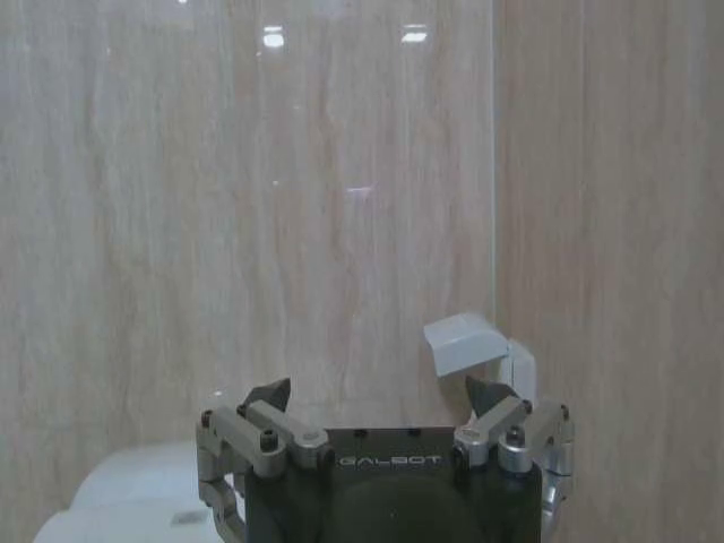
Relative to the camera, the surface at (x=48, y=111) sits at a depth of 618 mm.
The surface at (x=311, y=373) is at a depth of 673 mm.
The surface at (x=48, y=111) and the surface at (x=311, y=373) sit about 559 mm from each other.
